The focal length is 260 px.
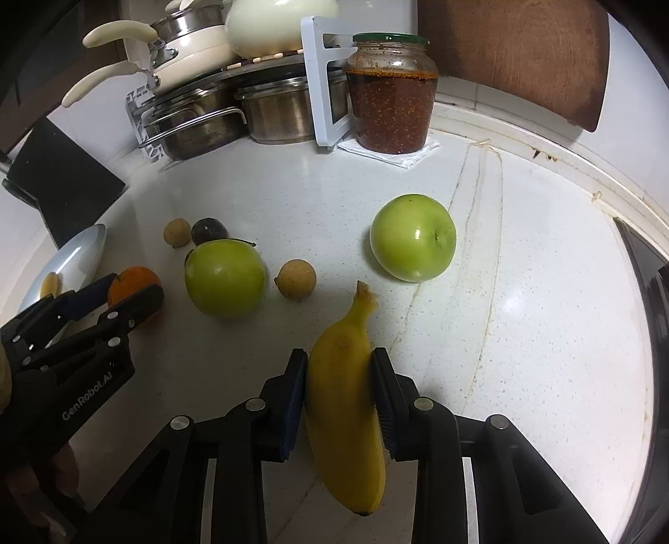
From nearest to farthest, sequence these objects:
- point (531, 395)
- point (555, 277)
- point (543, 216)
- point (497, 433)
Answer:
point (497, 433) → point (531, 395) → point (555, 277) → point (543, 216)

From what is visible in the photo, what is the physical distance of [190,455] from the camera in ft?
0.169

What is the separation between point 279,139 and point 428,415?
1.168 feet

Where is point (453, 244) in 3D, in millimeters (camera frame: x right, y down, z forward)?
(66, -25, 137)

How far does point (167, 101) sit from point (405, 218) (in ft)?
1.376

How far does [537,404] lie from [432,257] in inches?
4.22

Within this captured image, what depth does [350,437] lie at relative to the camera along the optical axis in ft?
0.284

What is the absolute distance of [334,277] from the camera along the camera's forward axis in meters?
0.167

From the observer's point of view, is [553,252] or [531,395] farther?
[553,252]

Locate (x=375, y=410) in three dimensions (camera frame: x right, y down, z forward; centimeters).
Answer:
(1.6, 5.0, 9.7)

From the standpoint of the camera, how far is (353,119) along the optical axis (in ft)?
0.927

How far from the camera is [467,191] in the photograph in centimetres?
21.7

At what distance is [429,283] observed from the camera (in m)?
0.159

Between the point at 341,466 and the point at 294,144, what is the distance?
0.349 m

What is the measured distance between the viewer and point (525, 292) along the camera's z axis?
0.147 metres

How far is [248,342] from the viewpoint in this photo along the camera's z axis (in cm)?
14.3

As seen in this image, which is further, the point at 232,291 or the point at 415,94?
the point at 415,94

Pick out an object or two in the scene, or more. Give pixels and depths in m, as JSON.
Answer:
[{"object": "yellow banana", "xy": [344, 411], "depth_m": 0.091}]
